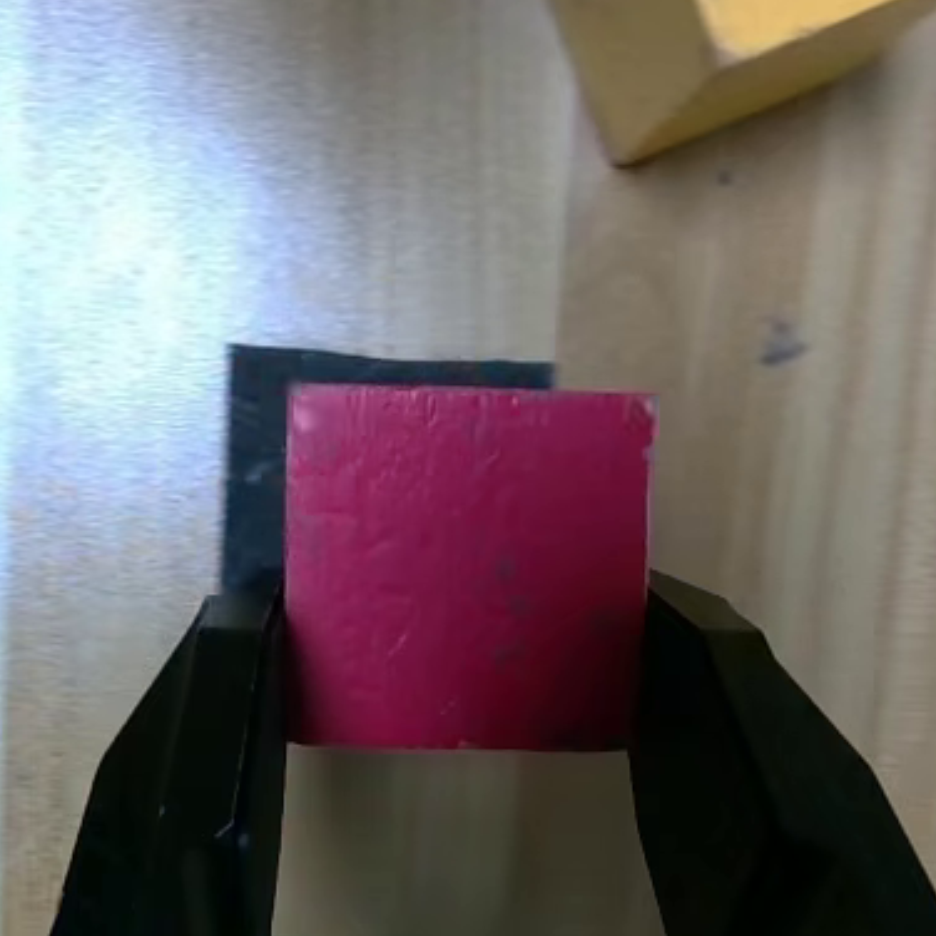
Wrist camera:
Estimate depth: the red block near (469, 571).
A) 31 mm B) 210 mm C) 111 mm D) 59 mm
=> C
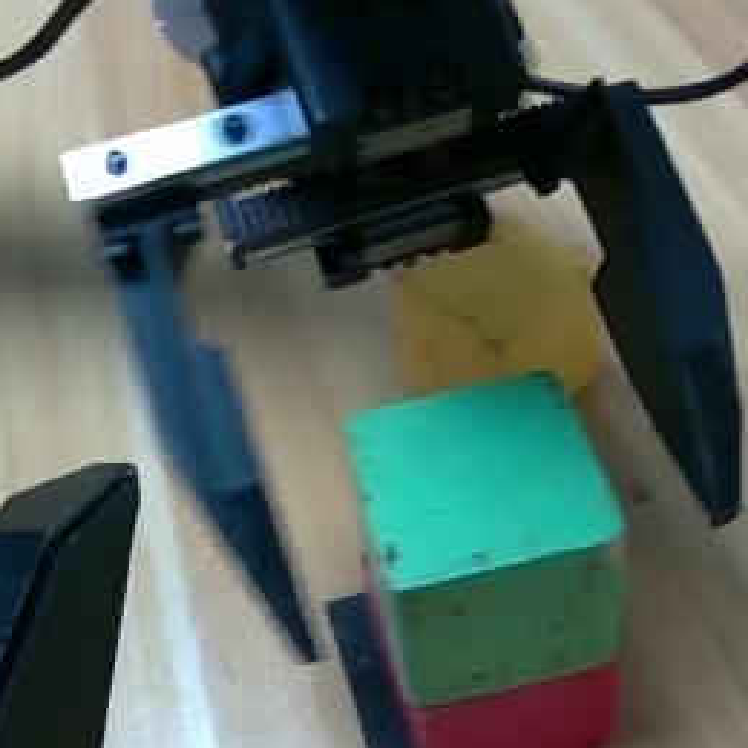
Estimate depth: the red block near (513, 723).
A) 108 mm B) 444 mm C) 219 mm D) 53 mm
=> C
